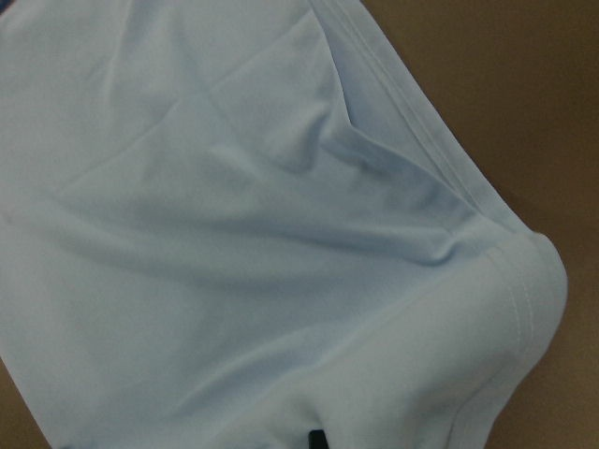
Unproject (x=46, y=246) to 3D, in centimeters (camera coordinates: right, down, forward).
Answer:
(-18.7, 1.7, 31.8)

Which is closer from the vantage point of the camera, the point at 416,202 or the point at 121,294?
the point at 416,202

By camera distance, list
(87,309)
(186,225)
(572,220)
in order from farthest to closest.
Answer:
1. (87,309)
2. (186,225)
3. (572,220)

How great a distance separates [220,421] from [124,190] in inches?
6.58

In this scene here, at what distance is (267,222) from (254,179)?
2.9 cm

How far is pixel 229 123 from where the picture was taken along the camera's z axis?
29.2cm

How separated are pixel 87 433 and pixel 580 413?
1.034 feet

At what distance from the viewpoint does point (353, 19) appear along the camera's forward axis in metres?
0.277

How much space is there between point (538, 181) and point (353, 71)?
5.11 inches

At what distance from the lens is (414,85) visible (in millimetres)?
268

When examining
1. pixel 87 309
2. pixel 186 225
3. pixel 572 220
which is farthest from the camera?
pixel 87 309

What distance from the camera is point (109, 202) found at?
0.301 meters

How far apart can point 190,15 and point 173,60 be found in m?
0.033

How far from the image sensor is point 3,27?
34.3cm

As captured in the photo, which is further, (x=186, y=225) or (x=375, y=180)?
(x=186, y=225)

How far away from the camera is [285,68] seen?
28.6cm

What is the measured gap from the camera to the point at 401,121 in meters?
0.269

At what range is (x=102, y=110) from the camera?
315 millimetres

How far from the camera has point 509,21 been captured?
0.257m

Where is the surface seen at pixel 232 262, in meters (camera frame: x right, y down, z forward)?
(-0.044, 0.026, 0.281)

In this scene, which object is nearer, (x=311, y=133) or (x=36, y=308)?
(x=311, y=133)

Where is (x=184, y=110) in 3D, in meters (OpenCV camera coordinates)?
(-0.080, -0.077, 0.297)

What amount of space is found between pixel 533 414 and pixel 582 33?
22.0cm
